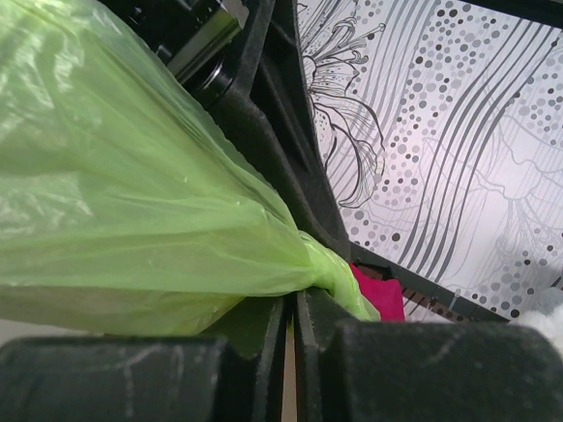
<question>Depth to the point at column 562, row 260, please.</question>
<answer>~60.9 centimeters</answer>
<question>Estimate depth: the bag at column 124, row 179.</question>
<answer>~8.9 centimeters</answer>
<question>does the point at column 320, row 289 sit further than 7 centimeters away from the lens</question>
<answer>Yes</answer>
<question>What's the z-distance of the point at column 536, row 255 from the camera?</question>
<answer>~62.3 centimeters</answer>
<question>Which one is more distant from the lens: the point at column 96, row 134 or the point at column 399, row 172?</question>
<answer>The point at column 399, row 172</answer>
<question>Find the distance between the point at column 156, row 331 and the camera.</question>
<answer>~9.1 centimeters</answer>
